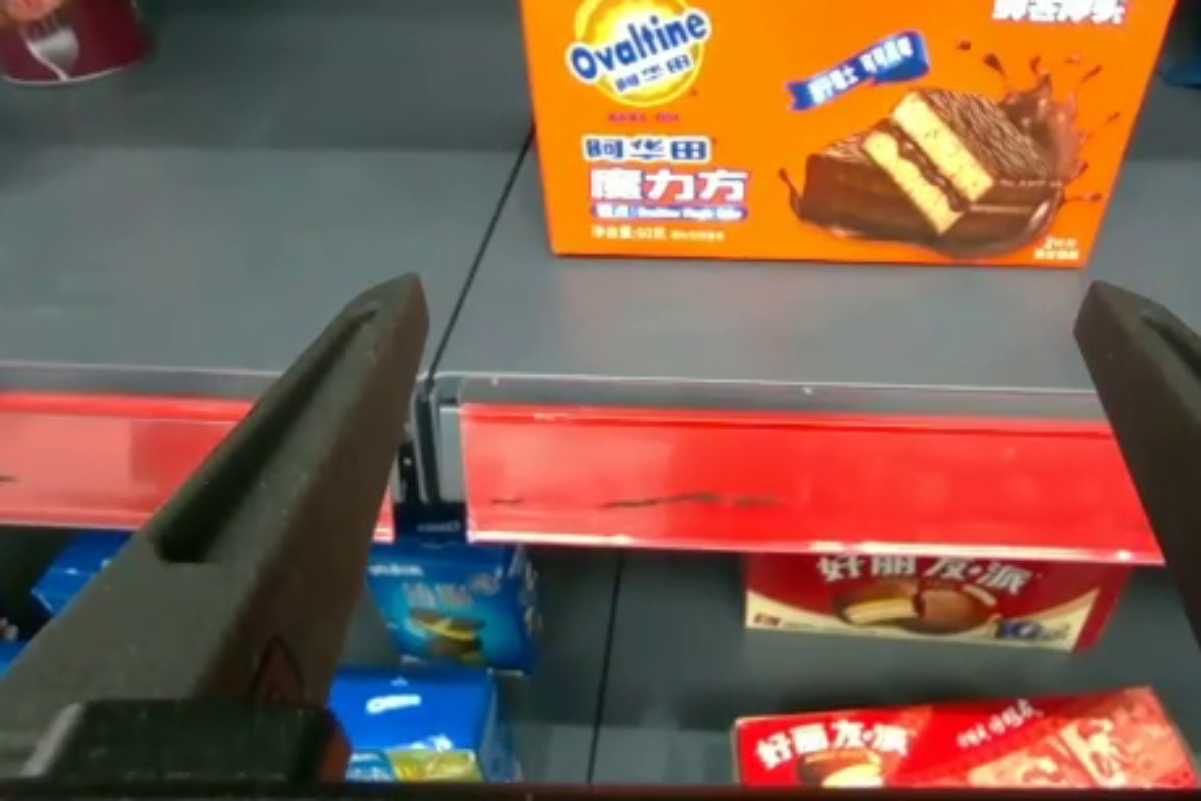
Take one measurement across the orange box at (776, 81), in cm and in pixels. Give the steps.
Physical size: about 17.5 cm
Opposite edges: (530, 78), (1145, 87)
Size in the image = sqrt((1145 - 530)^2 + (87 - 78)^2) = 615 px
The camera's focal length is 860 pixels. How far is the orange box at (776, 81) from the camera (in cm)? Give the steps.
Distance from the camera = focal length * physical size / size in the image = 860 * 17.5 / 615 = 24.5 cm
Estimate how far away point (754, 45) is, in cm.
23.9
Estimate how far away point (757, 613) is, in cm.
63.2
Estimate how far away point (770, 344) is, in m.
0.252
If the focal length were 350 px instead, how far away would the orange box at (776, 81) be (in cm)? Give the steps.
Distance from the camera = focal length * physical size / size in the image = 350 * 17.5 / 615 = 10.0 cm
